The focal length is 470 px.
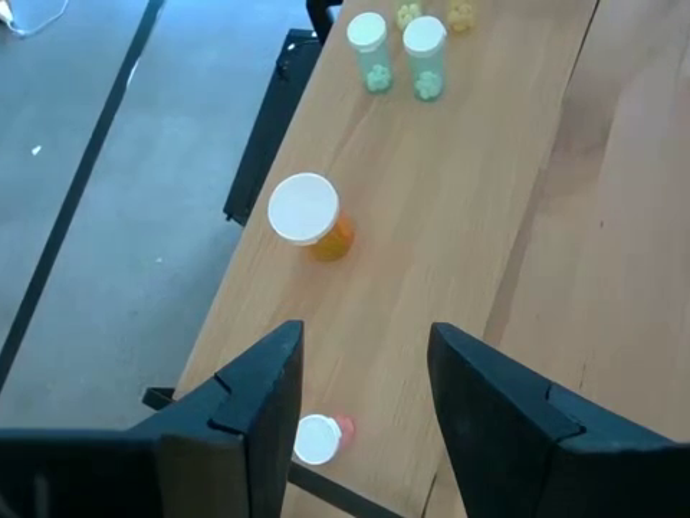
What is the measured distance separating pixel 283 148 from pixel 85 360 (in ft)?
4.254

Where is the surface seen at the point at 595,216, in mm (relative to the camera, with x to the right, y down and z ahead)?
(242, -41, 458)

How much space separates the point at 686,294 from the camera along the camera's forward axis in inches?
16.63

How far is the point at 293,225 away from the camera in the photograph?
280 mm

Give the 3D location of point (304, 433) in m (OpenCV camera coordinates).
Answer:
(-0.024, 0.100, 0.263)

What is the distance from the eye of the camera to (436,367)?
3.95 inches

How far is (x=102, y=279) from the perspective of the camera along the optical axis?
143.4cm

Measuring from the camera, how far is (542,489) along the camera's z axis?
0.202ft

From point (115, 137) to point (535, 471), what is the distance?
1.786 m

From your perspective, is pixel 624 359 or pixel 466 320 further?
pixel 624 359

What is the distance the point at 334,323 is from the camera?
33.1 centimetres

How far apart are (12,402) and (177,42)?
1323 mm

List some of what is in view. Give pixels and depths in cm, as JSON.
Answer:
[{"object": "pink bottle", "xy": [319, 438], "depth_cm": 26.1}]

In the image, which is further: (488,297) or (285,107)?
(285,107)

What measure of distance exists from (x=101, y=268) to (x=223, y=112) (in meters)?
0.637

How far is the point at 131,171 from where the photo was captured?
1526 mm

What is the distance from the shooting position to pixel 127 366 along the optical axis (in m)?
1.331

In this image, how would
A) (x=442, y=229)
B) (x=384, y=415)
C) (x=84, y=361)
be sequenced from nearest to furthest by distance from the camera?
1. (x=384, y=415)
2. (x=442, y=229)
3. (x=84, y=361)
